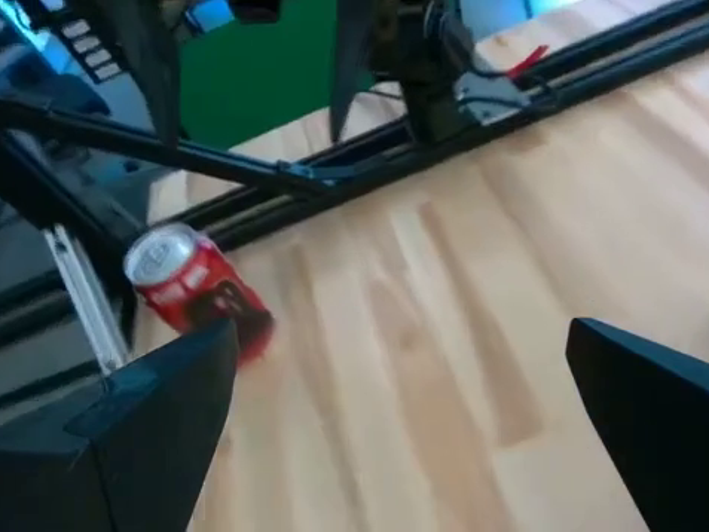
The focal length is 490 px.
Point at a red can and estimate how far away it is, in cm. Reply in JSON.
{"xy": [190, 287], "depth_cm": 33.0}
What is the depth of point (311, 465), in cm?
33.8
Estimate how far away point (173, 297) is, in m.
0.329
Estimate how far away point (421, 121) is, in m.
0.471
